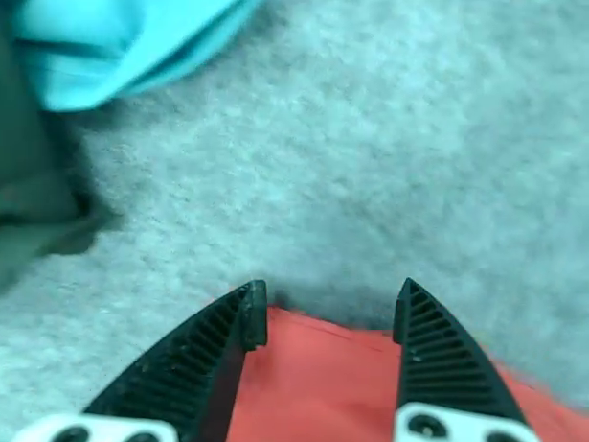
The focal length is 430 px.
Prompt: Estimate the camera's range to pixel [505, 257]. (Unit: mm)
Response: That's 158 mm.

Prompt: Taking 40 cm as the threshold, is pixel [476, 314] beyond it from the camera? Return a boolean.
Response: false

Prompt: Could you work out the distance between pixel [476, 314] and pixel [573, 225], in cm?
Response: The distance is about 4.5 cm.

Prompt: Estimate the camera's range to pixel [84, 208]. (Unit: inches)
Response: Around 5.5 in.

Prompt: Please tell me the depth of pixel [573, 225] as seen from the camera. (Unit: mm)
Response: Looks like 155 mm.

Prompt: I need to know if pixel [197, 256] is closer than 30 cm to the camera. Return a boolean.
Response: true

